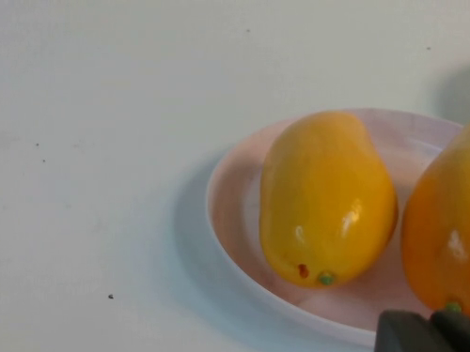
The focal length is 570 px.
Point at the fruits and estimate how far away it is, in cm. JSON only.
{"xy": [327, 198], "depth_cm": 24.4}
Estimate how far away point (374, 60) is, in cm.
46.6
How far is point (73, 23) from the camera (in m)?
0.552
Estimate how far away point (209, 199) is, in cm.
31.4
